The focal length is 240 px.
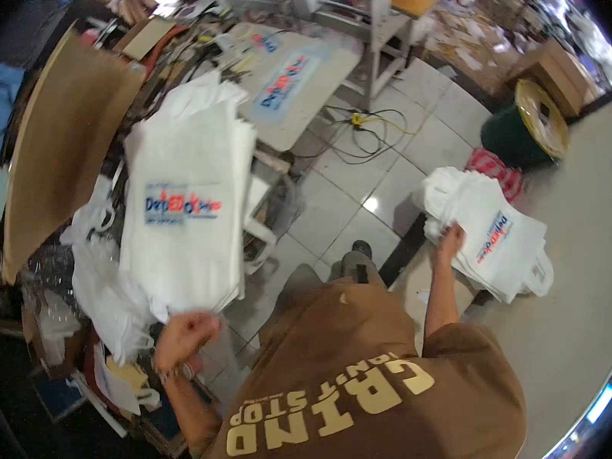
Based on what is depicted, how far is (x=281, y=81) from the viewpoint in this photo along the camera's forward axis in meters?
0.603

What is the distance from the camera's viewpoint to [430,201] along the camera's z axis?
2.429ft

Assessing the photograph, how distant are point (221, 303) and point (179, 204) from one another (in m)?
0.230

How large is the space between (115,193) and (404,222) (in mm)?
1419

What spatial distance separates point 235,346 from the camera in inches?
55.05

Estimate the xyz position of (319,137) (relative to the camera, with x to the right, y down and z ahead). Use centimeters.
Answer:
(7.7, -53.1, 128.3)

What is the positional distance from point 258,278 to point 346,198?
0.715m

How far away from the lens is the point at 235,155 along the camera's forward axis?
1.358 ft

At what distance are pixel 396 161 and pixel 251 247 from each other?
0.923m

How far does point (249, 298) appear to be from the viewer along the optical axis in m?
1.430

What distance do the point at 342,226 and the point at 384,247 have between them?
260 mm

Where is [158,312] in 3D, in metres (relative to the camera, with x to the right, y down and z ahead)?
(-0.398, 0.224, 0.517)

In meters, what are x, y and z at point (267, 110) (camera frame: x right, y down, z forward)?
(-0.110, -0.339, 0.607)

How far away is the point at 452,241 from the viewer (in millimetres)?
537

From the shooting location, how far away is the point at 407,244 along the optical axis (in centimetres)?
112.9

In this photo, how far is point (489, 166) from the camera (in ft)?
3.389

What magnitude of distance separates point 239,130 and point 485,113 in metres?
1.647

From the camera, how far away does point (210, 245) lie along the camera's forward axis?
1.449 feet
